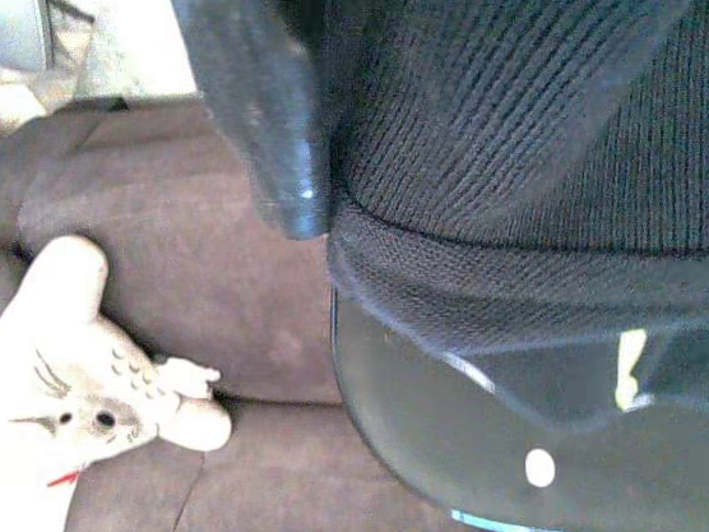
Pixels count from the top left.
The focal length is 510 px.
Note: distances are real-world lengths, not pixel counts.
Please estimate how far the point at x=255, y=408 lies from the point at x=473, y=251. A rough figure will do. 94 centimetres
Estimate depth: the point at x=222, y=463. A rough figure will do. 92 centimetres
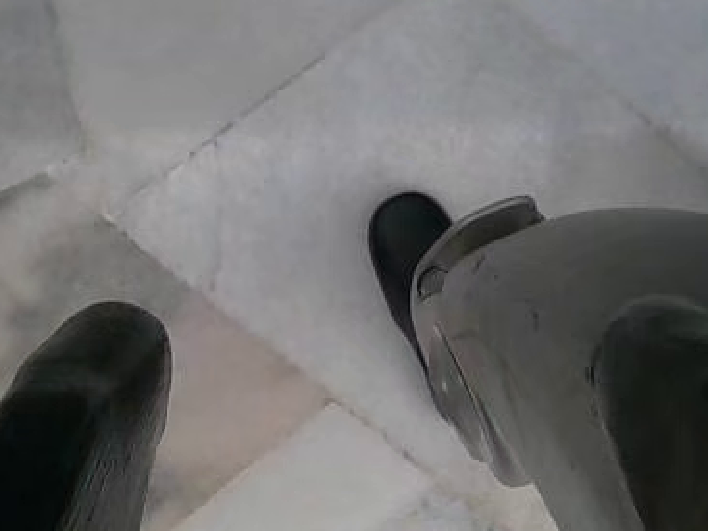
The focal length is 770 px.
Please estimate how far the point at x=462, y=81 lies from the point at x=366, y=122. A rough figure will do. 8 centimetres
Estimate depth: the point at x=37, y=154. A rough figure will do. 58 centimetres
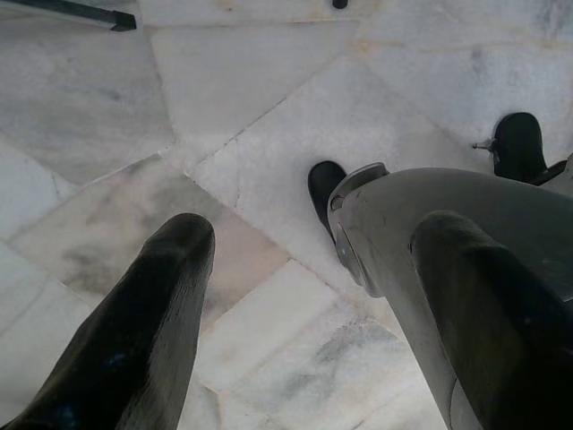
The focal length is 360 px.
Please estimate how far the point at x=47, y=55 lies from the point at x=129, y=225. A rough figure will do. 29 centimetres
Estimate depth: the point at x=372, y=395. A rough figure will do. 67 centimetres
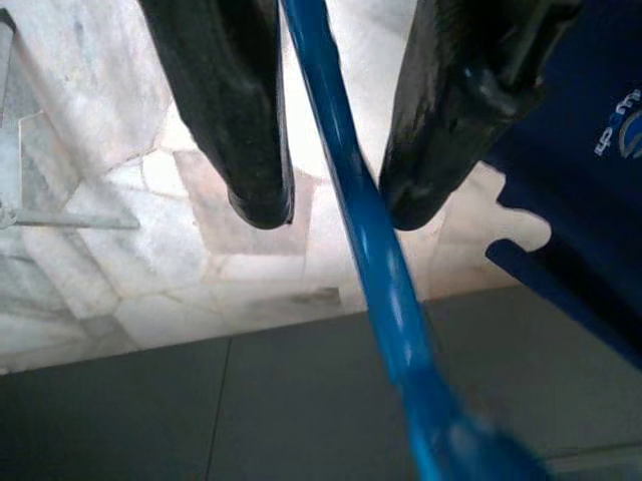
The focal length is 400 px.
Please estimate how far the point at x=436, y=176 lies from the point at x=227, y=294. A rough figure will do. 94 centimetres
Estimate depth: the point at x=310, y=257. A rough figure will do. 94 centimetres
